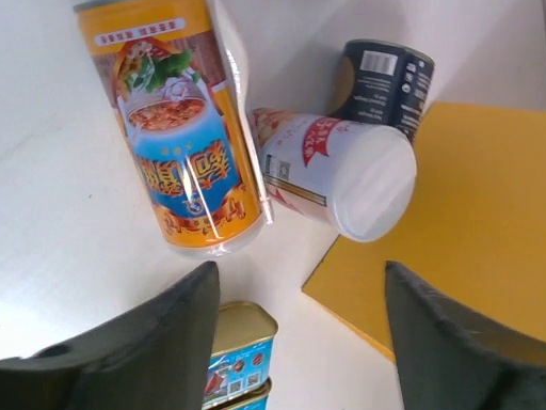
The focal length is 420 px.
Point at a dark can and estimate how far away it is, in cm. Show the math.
Pixel: (383, 80)
Edge pixels: (338, 71), (425, 100)
Size in pixels = √((425 - 338)² + (100 - 71)²) = 92 px
Real size ≈ 6.8 cm
Distance = focal length × real size / size in pixels = 420 × 6.8 / 92 = 31.0 cm
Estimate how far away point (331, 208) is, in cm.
21.1
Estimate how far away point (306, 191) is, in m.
0.220
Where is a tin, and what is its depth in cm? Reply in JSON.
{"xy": [150, 38], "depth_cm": 19.1}
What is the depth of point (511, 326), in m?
0.272
